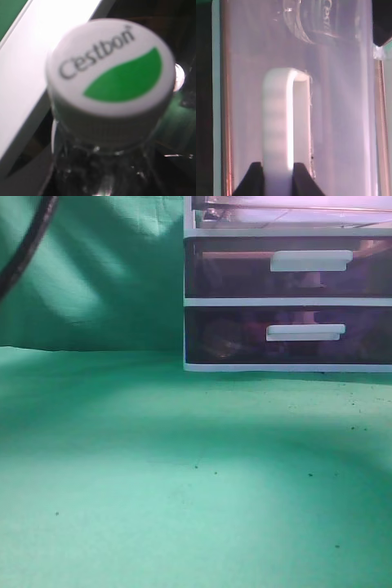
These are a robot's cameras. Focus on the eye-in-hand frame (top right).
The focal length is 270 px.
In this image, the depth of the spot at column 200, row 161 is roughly 29.8 cm.
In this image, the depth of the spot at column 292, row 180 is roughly 9.9 cm.
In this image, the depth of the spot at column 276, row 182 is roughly 9.9 cm.
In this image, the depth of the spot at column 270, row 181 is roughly 9.9 cm.
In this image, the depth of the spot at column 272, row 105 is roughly 10.3 cm.
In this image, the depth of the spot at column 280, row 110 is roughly 10.3 cm.
